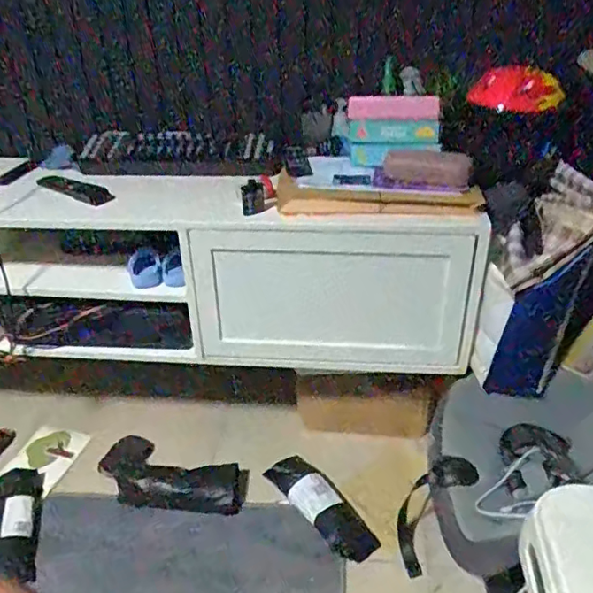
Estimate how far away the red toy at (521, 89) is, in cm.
109.9
